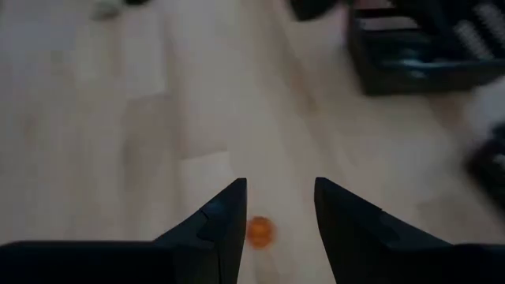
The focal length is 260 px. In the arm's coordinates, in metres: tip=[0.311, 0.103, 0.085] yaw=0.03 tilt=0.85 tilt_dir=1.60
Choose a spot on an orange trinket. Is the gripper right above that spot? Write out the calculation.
Orange trinket: pixel (259, 231)
Spot straight below the gripper: (268, 228)
Offset right in the image ≈ -0.007 m
Offset up in the image ≈ -0.002 m
Image right, in the arm's axes = (cos(yaw), sin(yaw)) = (cos(0.03), sin(0.03)) = (1.000, 0.030)
Image up, in the arm's axes = (-sin(yaw), cos(yaw)) = (-0.030, 1.000)
Move = offset right × image right + offset up × image up = -0.007 × (1.000, 0.030) + (-0.002) × (-0.030, 1.000) = (-0.007, -0.002) m
Target = tip + move = (0.311, 0.103) + (-0.007, -0.002) = (0.304, 0.101) m
Distance to move = √((-0.007)² + (-0.002)²) = 0.007 m
Lined up (within 0.02 m)? 0.007 < 0.02, so yes
